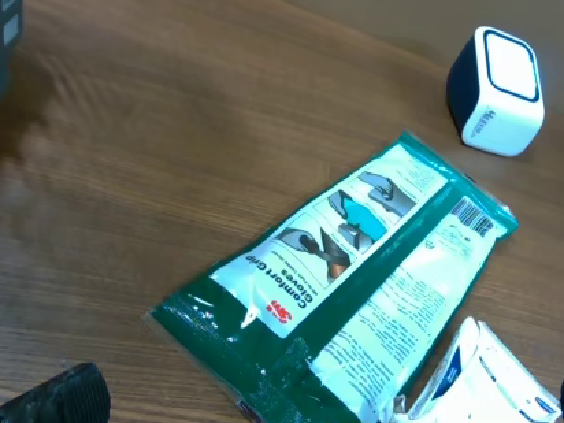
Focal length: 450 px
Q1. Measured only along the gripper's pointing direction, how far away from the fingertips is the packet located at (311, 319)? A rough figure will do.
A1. roughly 0.15 meters

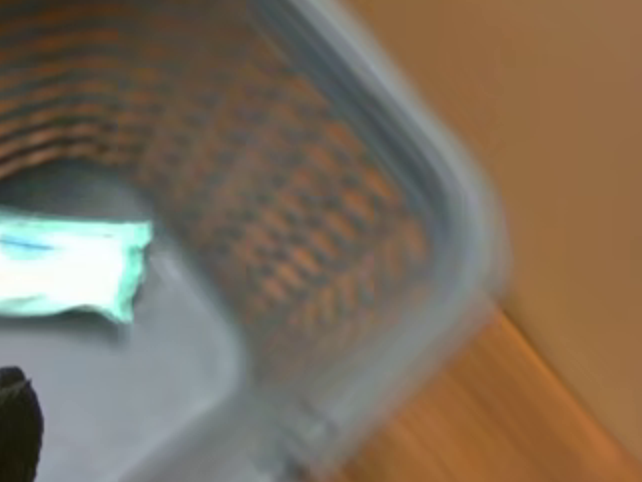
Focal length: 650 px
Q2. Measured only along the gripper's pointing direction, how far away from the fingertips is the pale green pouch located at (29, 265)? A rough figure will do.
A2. roughly 0.29 meters

